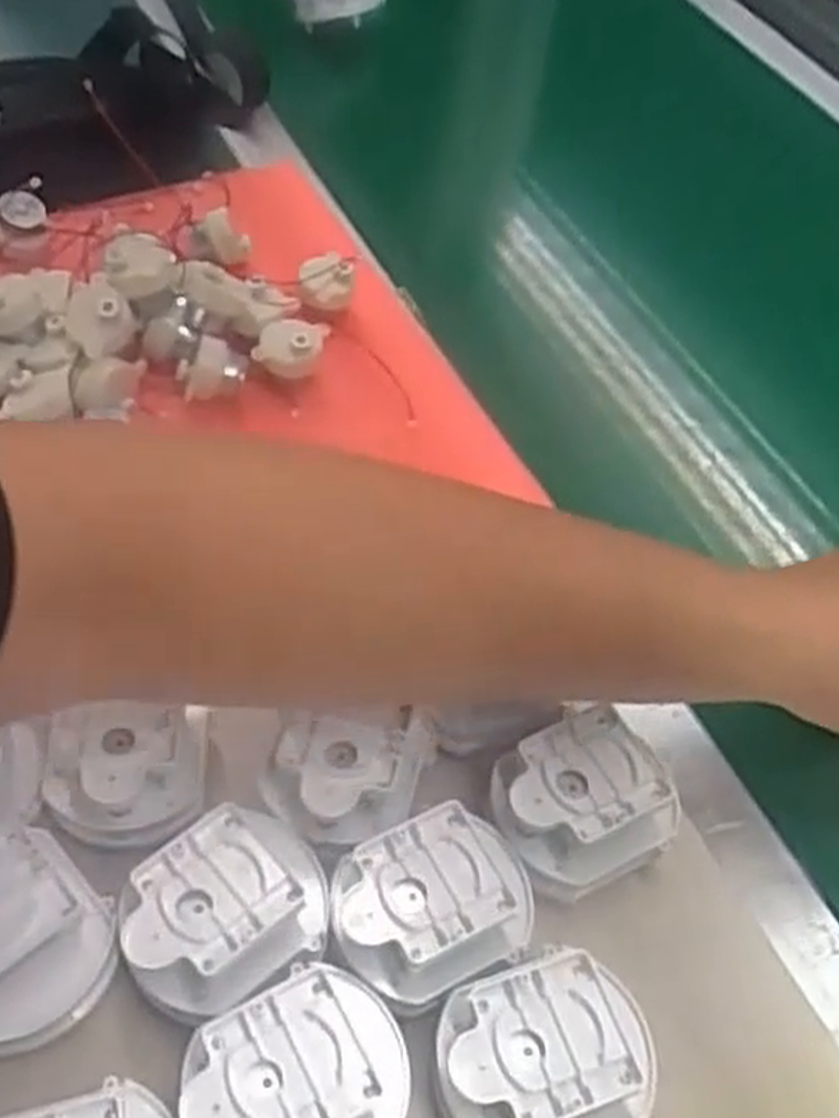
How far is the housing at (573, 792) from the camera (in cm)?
40.7
